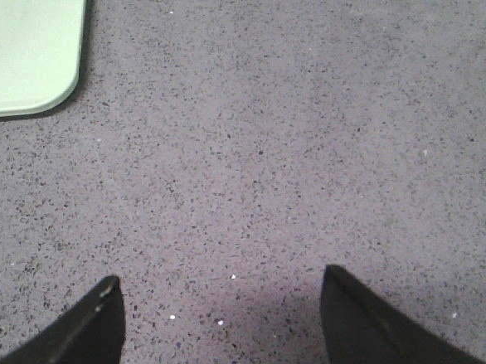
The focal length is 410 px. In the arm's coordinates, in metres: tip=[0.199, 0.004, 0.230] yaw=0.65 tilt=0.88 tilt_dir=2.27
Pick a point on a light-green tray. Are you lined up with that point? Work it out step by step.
Light-green tray: pixel (17, 46)
Where the gripper would land if lowered straight down: (244, 361)
Gap right in the image ≈ -0.177 m
Gap up in the image ≈ 0.248 m
Image right, in the arm's axes = (cos(yaw), sin(yaw)) = (cos(0.65), sin(0.65)) = (0.796, 0.605)
Image up, in the arm's axes = (-sin(yaw), cos(yaw)) = (-0.605, 0.796)
Move = gap right × image right + gap up × image up = -0.177 × (0.796, 0.605) + 0.248 × (-0.605, 0.796) = (-0.291, 0.090) m
New position = tip + move = (0.199, 0.004) + (-0.291, 0.090) = (-0.092, 0.094) m
Length of the move = √((-0.291)² + 0.090²) = 0.305 m
Lined up (within 0.02 m)? 0.305 ≥ 0.02, so no
